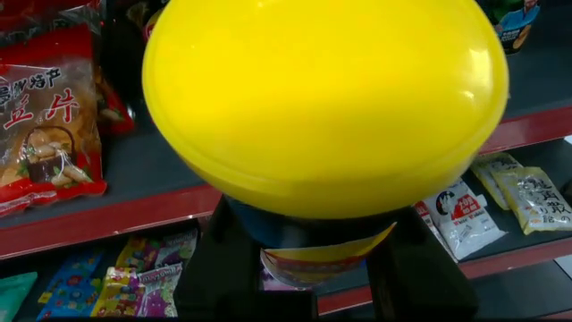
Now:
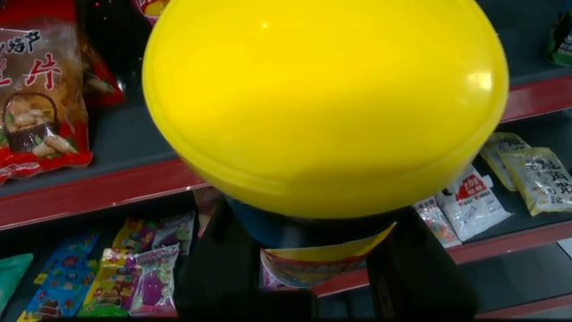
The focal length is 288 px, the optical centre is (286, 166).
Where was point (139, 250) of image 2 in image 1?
[143, 269]
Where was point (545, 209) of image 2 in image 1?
[538, 228]
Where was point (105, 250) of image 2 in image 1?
[109, 269]
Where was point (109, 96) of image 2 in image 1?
[120, 124]
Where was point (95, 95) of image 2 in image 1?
[107, 124]
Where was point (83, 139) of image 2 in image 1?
[97, 169]
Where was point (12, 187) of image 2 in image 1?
[30, 215]
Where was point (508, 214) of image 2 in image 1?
[502, 232]
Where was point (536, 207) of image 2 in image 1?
[529, 226]
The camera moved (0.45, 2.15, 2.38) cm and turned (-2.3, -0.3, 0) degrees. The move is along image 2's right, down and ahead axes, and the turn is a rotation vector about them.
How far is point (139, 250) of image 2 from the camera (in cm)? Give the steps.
Match in image 1: (143, 269)
Lens distortion: small
With the camera's turn undone = (143, 269) rotated by (2.3, 0.3, 0) degrees = (147, 256)
Parallax in x = 147 - 139 = 8 px, too small to triangulate
Estimated depth: about 70.2 cm
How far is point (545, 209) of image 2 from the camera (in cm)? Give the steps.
Match in image 1: (538, 228)
Lens distortion: small
With the camera's turn undone = (538, 228) rotated by (2.3, 0.3, 0) degrees = (539, 216)
Parallax in y = 216 - 209 = 7 px, too small to triangulate
Estimated depth: about 64.5 cm
